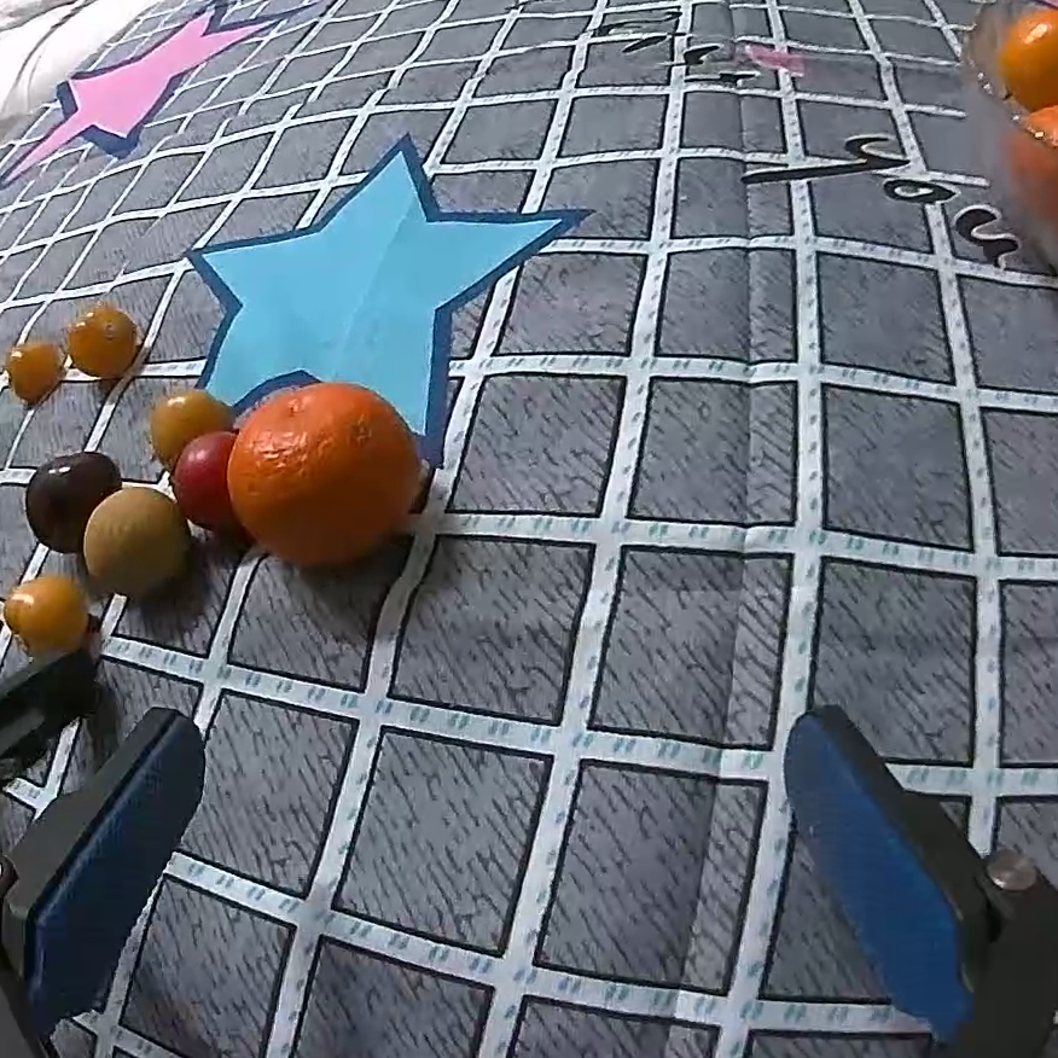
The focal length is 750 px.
> I'd like the distance from the camera to the big orange at (x=325, y=468). Use cm. Number only.
13.8
> I need the width of the big orange at (x=325, y=468). Use cm. Number only.
3.9
